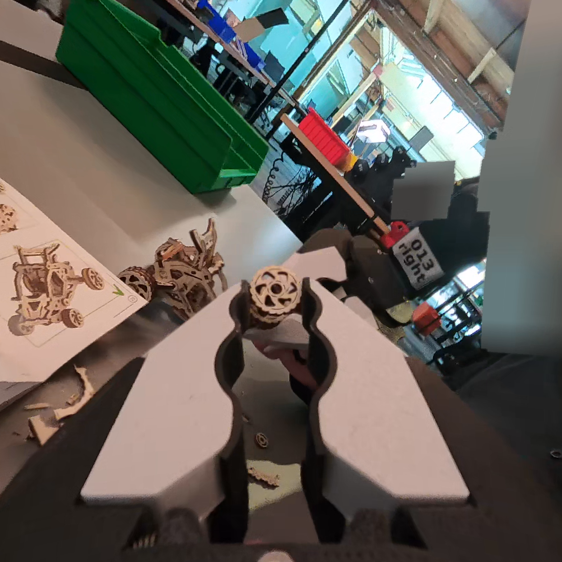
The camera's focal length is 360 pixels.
> What depth does the camera see the spot at (x=341, y=146) at in inches?
71.6 inches
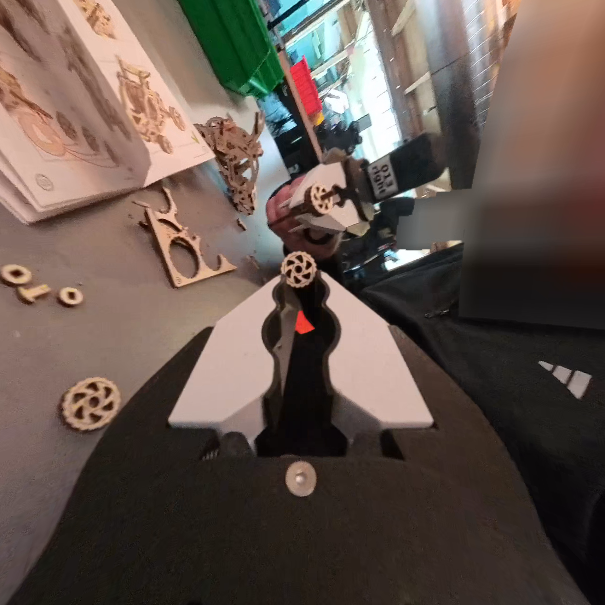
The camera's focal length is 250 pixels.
> What depth does the camera see the spot at (x=555, y=395) at in inches?
8.0 inches
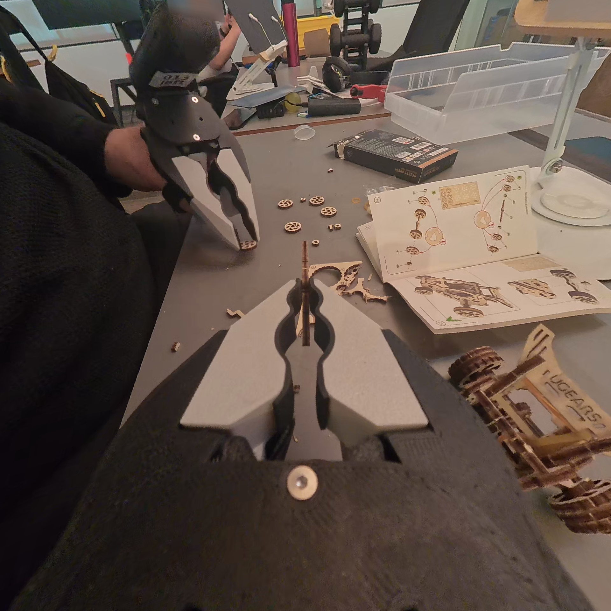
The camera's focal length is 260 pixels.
> What depth does the camera see the spot at (x=331, y=531) at in inches?
1.7 inches
